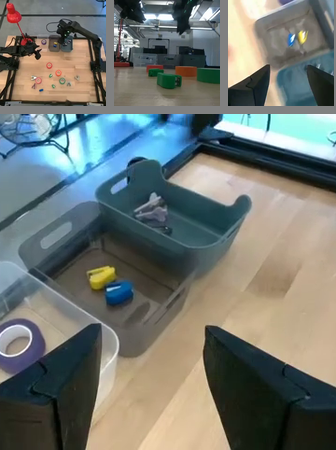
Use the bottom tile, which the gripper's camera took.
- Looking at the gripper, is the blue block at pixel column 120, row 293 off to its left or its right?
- left
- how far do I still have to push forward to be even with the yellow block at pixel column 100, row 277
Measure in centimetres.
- roughly 30.3 centimeters
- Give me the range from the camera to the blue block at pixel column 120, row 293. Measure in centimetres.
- roughly 40.3 centimeters
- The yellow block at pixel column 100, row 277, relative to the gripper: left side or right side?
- left
